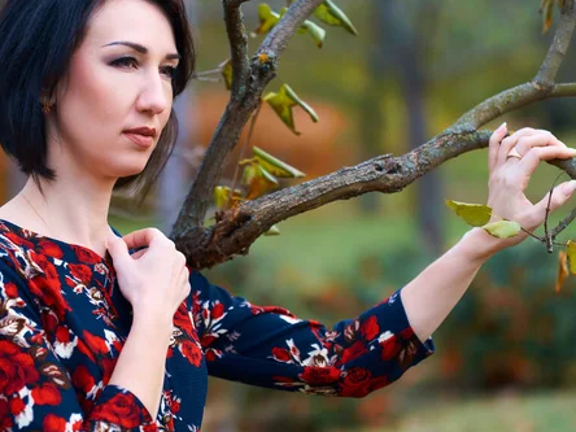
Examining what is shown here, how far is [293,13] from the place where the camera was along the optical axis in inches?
87.1

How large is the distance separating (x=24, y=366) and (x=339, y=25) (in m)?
1.25

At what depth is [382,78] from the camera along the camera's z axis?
18.3 m

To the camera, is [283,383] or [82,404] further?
[283,383]

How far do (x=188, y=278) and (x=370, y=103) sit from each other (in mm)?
20758

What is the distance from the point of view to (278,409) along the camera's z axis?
632 centimetres

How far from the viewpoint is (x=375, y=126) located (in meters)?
23.0

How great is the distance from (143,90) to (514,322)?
5.12m

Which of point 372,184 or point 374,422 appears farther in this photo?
point 374,422

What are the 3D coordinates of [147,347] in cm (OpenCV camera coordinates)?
(-24, 22, 158)

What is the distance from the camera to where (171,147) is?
2.13 metres

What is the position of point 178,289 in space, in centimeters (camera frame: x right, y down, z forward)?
(-20, 14, 176)

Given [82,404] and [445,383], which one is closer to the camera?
[82,404]

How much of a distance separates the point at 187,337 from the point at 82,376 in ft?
0.99

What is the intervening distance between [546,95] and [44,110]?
1.05 m

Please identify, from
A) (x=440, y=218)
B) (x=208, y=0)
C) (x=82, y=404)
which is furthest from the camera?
(x=208, y=0)

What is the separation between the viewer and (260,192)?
7.35ft

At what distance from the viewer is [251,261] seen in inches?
270

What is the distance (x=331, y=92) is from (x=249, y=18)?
9.84 metres

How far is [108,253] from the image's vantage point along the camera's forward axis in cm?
185

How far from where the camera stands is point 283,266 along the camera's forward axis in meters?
7.55

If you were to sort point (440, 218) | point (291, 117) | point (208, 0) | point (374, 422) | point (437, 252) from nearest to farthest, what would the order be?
point (291, 117) → point (374, 422) → point (437, 252) → point (440, 218) → point (208, 0)

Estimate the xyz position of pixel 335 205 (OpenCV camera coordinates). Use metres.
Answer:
(1.19, -0.26, 23.82)
